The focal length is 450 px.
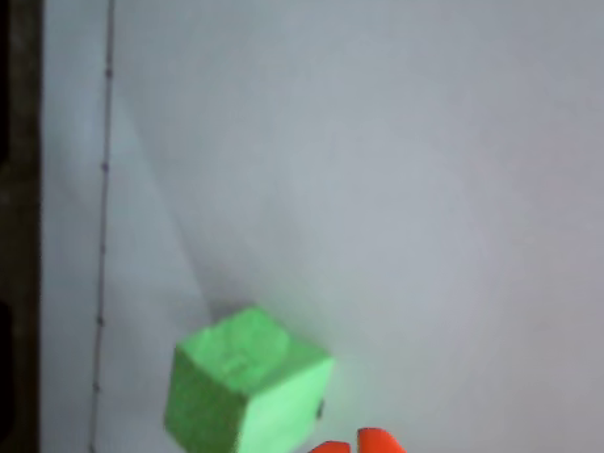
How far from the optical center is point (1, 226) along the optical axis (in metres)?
0.23

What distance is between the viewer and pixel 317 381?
14.8 centimetres

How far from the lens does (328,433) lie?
15.5cm

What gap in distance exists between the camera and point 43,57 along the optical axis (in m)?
0.23

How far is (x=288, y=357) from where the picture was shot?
145 mm

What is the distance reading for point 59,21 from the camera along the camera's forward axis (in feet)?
0.72
